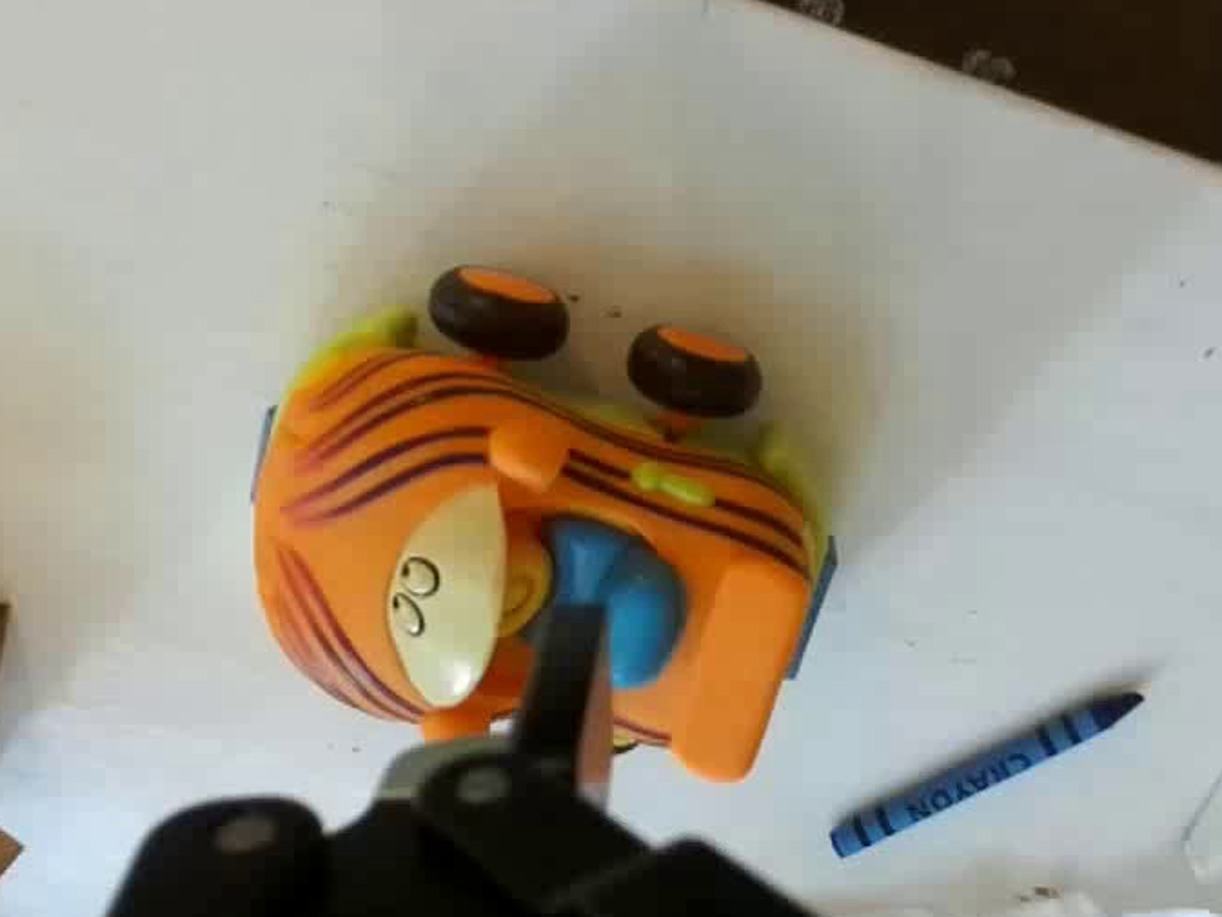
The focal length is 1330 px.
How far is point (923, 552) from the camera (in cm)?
31.3
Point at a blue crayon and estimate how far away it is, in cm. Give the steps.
Pixel: (1083, 723)
Endpoints: (832, 843), (1140, 695)
Size in the image = √((1140 − 832)² + (843 − 695)²) = 342 px
Physical size ≈ 8.5 cm
Distance = focal length × physical size / size in the image = 1330 × 8.5 / 342 = 33.1 cm
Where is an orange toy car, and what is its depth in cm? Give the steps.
Pixel: (469, 502)
Endpoints: (266, 438), (812, 615)
Size in the image = √((812 − 266)² + (615 − 438)²) = 574 px
Physical size ≈ 11.4 cm
Distance = focal length × physical size / size in the image = 1330 × 11.4 / 574 = 26.4 cm
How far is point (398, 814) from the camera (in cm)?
11.7
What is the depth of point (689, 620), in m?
0.264
